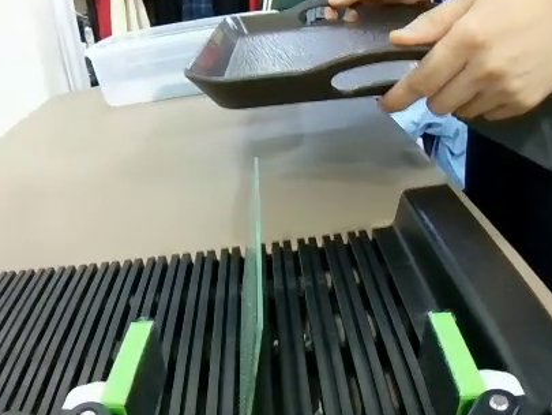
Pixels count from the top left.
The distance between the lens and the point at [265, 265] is 30.1 centimetres.
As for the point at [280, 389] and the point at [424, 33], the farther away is the point at [424, 33].
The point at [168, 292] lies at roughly 27.9 centimetres from the camera.
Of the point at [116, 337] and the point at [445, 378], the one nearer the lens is the point at [445, 378].
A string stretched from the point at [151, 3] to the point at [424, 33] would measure 183.1 centimetres.
